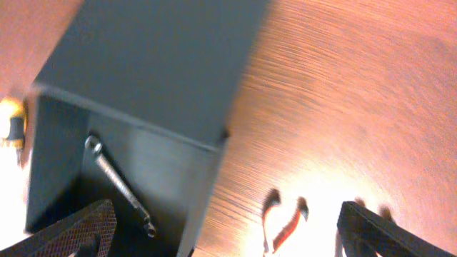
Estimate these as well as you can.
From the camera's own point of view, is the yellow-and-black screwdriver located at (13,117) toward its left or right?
left
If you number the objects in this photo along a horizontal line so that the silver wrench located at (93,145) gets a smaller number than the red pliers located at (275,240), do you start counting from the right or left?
left
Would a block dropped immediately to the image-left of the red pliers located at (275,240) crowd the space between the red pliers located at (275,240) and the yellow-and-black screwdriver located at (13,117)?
yes
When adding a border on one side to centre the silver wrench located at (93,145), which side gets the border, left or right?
left
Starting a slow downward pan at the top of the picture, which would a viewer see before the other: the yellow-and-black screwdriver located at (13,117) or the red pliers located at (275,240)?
the yellow-and-black screwdriver
